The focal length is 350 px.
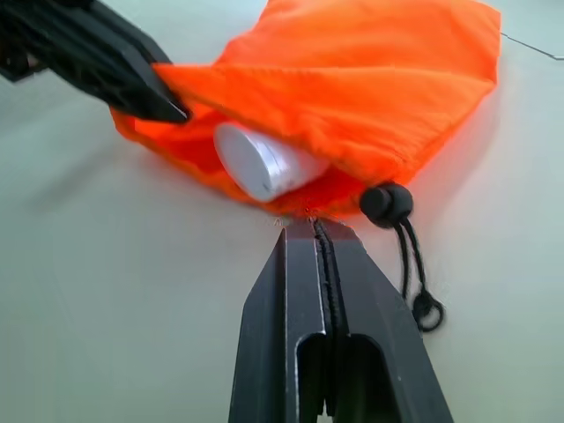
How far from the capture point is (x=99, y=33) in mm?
126

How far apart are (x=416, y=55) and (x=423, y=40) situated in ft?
0.050

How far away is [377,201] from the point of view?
11.3 centimetres

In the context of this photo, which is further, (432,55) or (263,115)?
(432,55)

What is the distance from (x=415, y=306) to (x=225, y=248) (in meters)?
0.076

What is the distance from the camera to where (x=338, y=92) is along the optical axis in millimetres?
141

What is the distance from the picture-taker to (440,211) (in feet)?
0.482

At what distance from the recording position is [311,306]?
0.062 m

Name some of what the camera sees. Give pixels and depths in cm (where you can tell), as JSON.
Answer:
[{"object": "black cord lock", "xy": [385, 202]}, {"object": "white tube", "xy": [259, 163], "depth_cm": 13.1}]

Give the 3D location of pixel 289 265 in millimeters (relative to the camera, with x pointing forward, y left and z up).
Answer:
(69, -2, -11)

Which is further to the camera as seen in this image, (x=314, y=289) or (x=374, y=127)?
(x=374, y=127)

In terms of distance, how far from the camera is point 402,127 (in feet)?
0.465

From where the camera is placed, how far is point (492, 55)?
19.9 centimetres

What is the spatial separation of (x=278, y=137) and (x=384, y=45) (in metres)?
0.104

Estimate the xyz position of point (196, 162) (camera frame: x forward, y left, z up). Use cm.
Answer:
(16.4, 3.8, 2.3)

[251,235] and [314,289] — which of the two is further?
[251,235]

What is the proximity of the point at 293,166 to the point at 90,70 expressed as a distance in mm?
86

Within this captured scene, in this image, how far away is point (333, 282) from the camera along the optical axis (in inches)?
2.61
